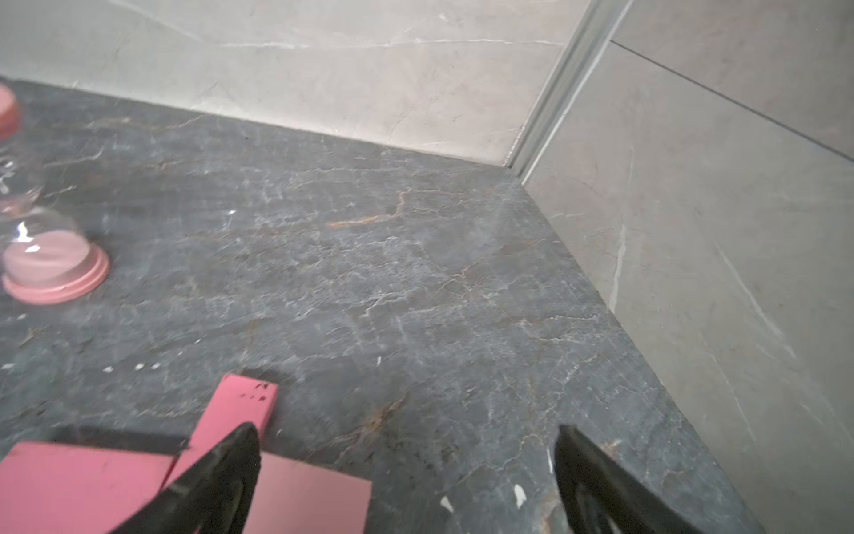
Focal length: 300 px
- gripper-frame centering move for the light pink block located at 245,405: left: 87 mm, down: 41 mm
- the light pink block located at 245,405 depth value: 155 mm
